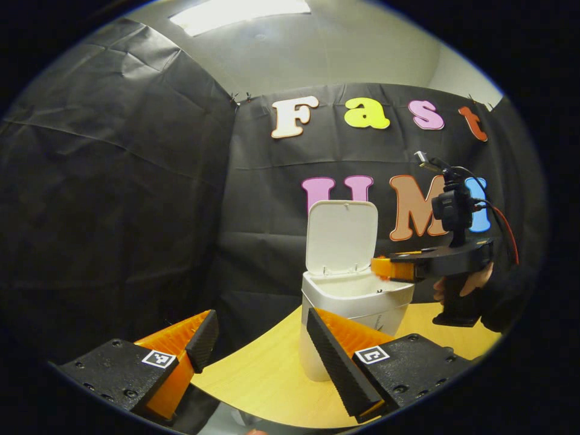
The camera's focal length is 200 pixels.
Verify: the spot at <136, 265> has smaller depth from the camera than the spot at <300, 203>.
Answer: yes
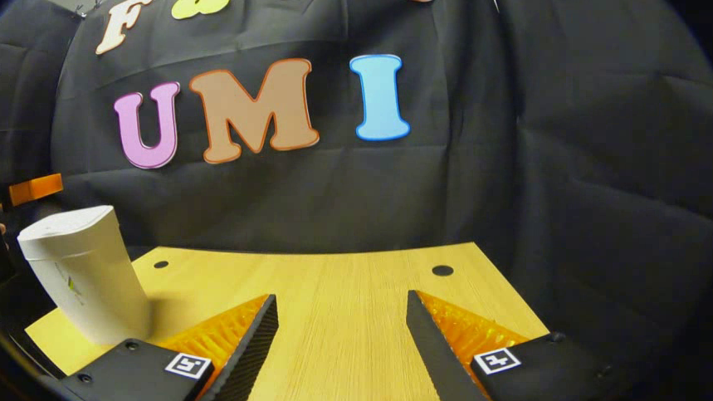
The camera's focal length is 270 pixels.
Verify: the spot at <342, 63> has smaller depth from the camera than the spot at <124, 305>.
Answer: no
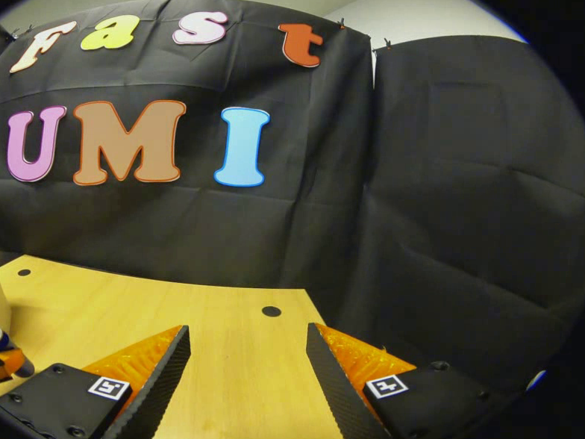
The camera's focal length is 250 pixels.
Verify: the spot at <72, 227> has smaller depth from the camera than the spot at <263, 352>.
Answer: no
